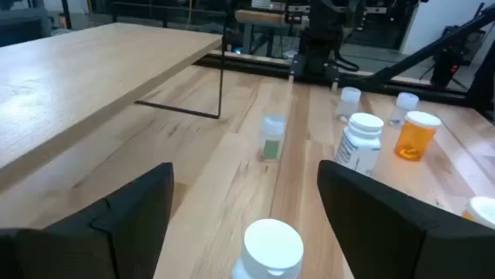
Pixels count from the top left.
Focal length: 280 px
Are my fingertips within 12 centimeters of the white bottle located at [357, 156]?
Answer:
No
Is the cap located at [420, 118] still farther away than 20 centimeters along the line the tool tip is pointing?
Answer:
Yes
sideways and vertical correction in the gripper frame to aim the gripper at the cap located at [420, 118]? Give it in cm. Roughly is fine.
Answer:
29 to the right, then 7 down
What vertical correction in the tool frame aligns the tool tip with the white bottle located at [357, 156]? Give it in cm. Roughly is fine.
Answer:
10 down
